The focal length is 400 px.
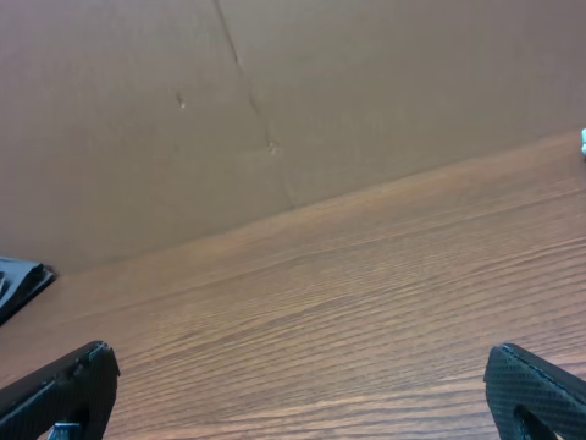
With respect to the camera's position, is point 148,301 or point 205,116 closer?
point 148,301

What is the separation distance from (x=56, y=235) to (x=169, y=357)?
419 mm

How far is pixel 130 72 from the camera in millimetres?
559

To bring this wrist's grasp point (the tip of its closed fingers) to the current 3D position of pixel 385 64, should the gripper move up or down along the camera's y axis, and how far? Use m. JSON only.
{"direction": "up", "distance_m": 0.247}

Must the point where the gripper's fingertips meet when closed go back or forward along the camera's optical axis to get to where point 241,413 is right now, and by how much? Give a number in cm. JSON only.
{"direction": "forward", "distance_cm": 22.8}

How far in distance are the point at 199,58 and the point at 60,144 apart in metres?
0.265

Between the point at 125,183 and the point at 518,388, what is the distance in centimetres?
65.5

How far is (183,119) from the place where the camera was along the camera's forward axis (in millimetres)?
588

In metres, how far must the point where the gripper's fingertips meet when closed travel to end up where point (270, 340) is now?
0.305

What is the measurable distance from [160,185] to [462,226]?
0.456 meters

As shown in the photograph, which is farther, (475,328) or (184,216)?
(184,216)

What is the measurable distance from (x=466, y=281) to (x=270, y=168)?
0.351m

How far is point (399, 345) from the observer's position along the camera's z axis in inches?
12.85

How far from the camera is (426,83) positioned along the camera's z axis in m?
0.545

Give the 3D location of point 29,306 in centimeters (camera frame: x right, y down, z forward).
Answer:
(-44.8, 14.7, 67.9)

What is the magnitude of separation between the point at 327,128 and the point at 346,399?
39.3 centimetres

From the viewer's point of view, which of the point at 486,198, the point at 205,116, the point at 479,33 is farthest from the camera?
the point at 205,116

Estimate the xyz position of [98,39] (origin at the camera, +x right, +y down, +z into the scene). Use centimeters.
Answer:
(-26.5, -24.6, 54.0)

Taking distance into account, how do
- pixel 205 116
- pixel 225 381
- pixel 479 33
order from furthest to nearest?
pixel 205 116 > pixel 479 33 > pixel 225 381

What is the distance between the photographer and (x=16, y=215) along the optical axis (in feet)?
2.256

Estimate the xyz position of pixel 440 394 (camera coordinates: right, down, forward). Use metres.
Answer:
(0.104, 0.122, 0.276)

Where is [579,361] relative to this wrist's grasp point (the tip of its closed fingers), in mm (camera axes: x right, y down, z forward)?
(191, 60, 165)

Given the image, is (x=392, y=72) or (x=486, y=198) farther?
(x=392, y=72)

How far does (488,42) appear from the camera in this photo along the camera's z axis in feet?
1.691

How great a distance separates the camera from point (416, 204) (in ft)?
1.706

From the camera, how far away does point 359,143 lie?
592 mm

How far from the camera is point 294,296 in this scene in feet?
1.439
